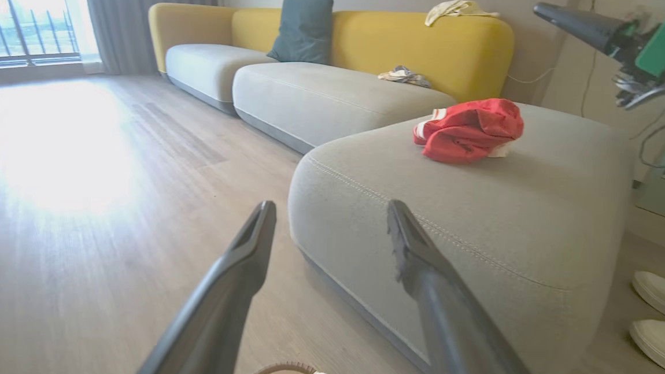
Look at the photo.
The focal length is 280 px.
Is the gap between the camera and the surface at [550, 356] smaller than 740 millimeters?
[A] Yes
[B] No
[A]
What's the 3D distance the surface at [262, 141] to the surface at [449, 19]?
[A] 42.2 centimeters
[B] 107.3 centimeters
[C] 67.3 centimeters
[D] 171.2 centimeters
[B]
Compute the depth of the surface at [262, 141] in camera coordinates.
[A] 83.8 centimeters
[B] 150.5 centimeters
[B]
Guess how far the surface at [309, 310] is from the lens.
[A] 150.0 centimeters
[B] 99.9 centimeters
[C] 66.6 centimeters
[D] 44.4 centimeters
[C]
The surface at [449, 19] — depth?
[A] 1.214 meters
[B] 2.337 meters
[A]
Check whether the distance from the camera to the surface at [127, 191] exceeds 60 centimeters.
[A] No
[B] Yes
[B]
